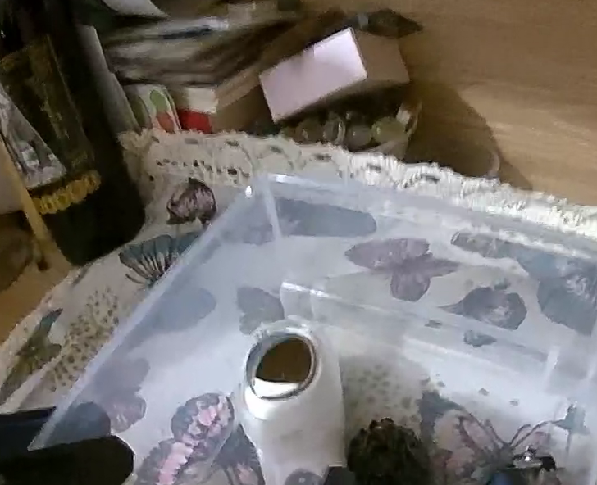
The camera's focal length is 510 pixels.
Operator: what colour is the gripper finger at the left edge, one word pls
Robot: Black
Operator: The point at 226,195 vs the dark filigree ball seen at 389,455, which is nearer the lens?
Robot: The dark filigree ball seen at 389,455 sits closer.
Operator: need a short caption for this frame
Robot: Clear plastic bin on a patterned tablecloth
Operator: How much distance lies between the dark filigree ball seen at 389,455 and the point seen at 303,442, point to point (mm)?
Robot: Close to 30 mm.
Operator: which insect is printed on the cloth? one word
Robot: Butterfly
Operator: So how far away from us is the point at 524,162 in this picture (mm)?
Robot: Maybe 330 mm.
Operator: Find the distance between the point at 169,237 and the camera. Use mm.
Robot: 315 mm, roughly.
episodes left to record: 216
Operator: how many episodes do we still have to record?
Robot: There are 216 episodes left to record.
